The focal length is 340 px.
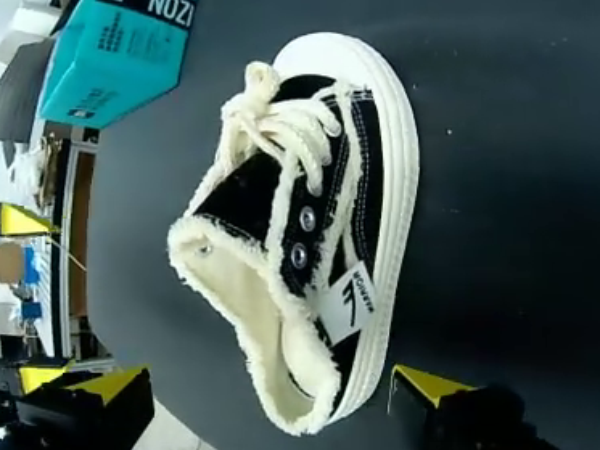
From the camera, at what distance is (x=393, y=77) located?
189 millimetres

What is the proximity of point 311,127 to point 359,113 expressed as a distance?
0.034 metres

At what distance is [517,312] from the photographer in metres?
0.156

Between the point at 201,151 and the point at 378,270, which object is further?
the point at 201,151

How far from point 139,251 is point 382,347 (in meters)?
0.369

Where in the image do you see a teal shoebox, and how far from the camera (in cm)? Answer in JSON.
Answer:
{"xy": [123, 26], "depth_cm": 32.8}

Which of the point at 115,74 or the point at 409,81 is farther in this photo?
the point at 115,74

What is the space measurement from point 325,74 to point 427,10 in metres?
0.104

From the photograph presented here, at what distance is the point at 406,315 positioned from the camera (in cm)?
19.9

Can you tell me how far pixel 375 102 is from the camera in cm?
17.9

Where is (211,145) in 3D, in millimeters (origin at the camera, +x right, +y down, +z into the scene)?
(-91, -84, 340)

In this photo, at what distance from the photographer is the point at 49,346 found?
3.598ft

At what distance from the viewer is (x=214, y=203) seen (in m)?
0.143

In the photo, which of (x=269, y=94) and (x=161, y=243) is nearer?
(x=269, y=94)

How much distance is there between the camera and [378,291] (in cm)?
18.3

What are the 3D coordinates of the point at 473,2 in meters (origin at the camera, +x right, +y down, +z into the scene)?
(0.124, -0.153, 0.174)

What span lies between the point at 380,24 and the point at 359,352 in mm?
230

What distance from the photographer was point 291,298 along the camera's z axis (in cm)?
13.7
